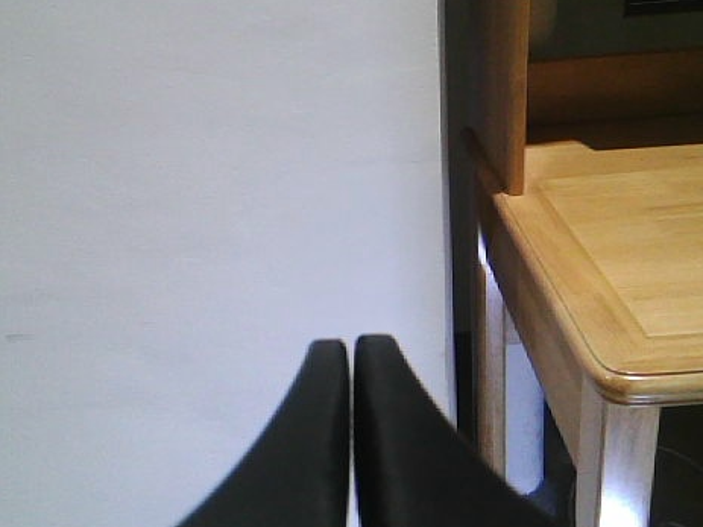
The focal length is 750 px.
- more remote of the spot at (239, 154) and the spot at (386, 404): The spot at (239, 154)
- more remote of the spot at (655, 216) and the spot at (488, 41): The spot at (488, 41)
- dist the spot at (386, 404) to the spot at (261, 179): 68.0cm
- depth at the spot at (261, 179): 76.1cm
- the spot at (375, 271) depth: 81.0cm
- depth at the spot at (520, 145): 73.9cm
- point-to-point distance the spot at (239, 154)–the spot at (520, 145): 28.0cm
